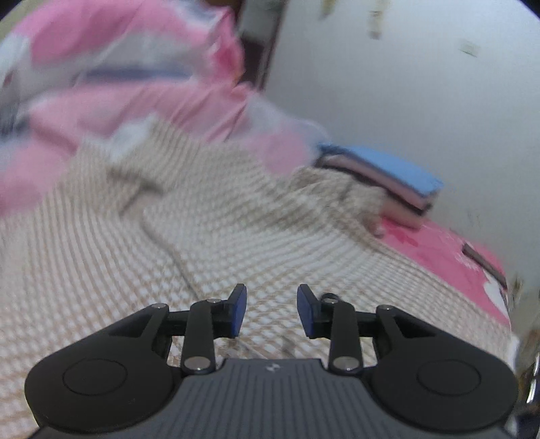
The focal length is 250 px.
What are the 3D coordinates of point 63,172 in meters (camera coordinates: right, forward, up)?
(-0.294, 0.249, 0.075)

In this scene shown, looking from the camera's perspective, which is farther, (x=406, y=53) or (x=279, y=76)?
(x=279, y=76)

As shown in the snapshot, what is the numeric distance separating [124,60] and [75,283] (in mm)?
456

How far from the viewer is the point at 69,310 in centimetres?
14.4

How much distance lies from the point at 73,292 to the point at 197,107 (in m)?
0.381

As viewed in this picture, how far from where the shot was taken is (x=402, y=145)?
1229 millimetres

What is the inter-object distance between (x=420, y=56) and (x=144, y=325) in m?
1.677

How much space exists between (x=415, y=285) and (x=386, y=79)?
1.434m

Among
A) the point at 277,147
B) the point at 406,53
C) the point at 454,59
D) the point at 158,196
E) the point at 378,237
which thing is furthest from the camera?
the point at 406,53

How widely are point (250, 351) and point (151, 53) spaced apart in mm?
568

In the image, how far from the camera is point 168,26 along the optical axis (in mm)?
387

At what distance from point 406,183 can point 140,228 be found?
50.0 centimetres

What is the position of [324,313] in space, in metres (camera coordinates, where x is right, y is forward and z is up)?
(0.022, 0.100, -0.037)

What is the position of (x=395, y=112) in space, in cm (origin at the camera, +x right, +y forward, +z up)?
(71.9, 122.1, 67.0)

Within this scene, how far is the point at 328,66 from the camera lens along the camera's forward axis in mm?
1488

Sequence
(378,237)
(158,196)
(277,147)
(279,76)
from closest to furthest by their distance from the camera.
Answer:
1. (158,196)
2. (378,237)
3. (277,147)
4. (279,76)

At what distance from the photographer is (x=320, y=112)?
5.298ft

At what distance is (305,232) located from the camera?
13.78 inches

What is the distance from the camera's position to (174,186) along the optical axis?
0.325m

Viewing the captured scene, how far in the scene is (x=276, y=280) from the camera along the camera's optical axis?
0.248 m

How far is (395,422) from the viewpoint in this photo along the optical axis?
1.38 inches

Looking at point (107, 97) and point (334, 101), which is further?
point (334, 101)
